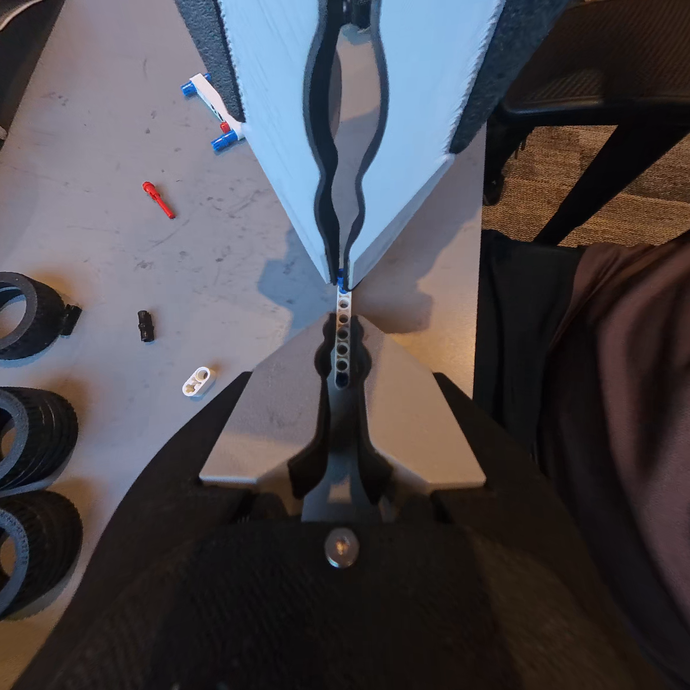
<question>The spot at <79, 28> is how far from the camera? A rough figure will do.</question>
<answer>Somewhere near 20 centimetres.</answer>
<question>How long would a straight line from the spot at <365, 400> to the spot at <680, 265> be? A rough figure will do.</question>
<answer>Somewhere around 24 centimetres.</answer>
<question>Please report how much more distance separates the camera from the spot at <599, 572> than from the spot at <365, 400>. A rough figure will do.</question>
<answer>It's 10 centimetres farther away.</answer>
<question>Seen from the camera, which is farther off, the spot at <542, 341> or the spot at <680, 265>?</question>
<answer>Looks like the spot at <542, 341>.</answer>
